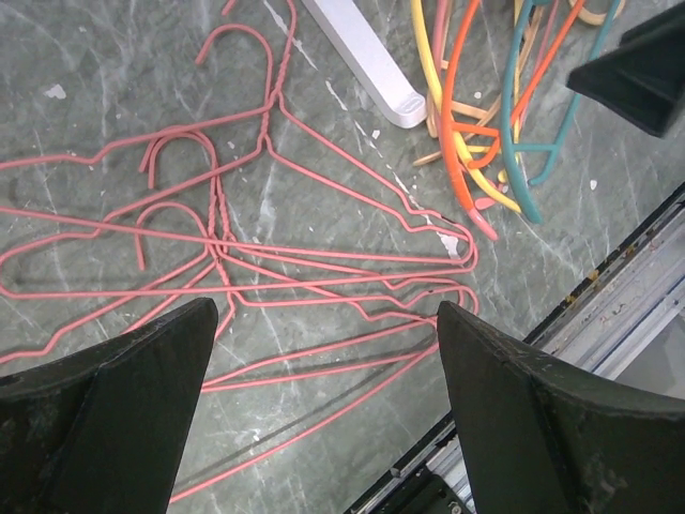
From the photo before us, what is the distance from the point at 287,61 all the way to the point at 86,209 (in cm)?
20.6

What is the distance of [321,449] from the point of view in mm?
384

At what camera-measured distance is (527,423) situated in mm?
85

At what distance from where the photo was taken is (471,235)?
15.78 inches

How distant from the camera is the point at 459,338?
128 mm

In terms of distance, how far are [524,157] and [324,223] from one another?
0.707ft

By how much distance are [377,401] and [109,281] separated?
0.841 ft

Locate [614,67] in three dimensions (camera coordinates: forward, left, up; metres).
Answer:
(0.273, -0.180, 0.127)

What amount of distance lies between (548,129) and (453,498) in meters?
0.380

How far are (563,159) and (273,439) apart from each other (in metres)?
0.397

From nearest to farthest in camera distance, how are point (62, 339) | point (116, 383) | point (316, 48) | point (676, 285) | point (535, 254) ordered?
point (116, 383), point (62, 339), point (316, 48), point (535, 254), point (676, 285)

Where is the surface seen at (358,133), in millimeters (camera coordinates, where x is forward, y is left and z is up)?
(378, -15, 114)

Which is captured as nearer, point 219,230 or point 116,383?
point 116,383

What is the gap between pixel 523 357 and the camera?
0.323 ft

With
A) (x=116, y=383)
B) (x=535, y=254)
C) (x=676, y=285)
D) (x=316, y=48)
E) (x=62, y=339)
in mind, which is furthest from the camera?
(x=676, y=285)

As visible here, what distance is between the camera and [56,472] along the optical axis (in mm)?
71

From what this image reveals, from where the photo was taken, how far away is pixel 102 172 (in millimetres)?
331

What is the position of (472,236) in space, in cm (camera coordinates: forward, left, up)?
(40.9, -12.8, 2.3)

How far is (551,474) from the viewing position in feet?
0.246

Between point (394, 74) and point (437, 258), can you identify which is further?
point (437, 258)

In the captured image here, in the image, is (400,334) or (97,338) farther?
(400,334)

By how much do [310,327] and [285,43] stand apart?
24.9 cm

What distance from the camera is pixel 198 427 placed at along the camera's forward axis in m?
0.358
